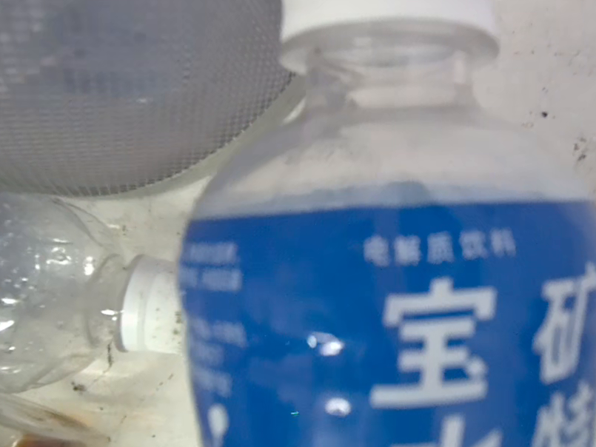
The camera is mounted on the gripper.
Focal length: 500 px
> Can you tell if point (75,59) is more than 2 inches away from the camera?
Yes
> If I'm looking through this camera, how far away is point (246,119)?
About 7.8 inches
> point (41,348) further than 10 inches from cam
No
> What's the distance between point (75,59) and point (246,119)?
About 3.2 inches
> distance from camera to point (166,325)?
About 7.0 inches
